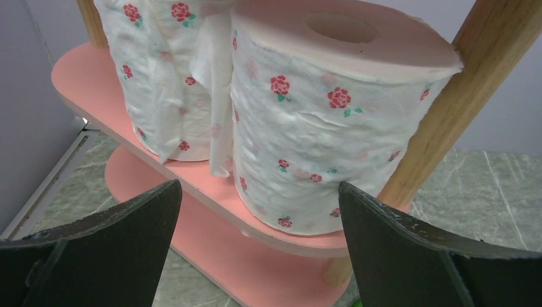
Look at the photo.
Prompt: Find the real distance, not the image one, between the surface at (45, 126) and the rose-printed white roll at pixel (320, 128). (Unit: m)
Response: Around 0.522 m.

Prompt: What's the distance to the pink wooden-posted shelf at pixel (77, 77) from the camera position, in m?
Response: Depth: 0.279 m.

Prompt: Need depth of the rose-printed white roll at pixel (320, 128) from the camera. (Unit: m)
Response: Approximately 0.123 m.

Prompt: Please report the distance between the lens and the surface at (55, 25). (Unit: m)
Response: The camera is 0.429 m from the surface at (55, 25).

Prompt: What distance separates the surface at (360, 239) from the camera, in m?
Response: That's 0.113 m.

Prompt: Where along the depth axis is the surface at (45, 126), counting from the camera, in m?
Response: I'd estimate 0.458 m.

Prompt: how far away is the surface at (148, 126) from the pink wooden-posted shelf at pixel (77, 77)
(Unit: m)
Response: 0.142 m

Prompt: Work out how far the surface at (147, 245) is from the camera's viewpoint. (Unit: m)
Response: 0.109 m from the camera.

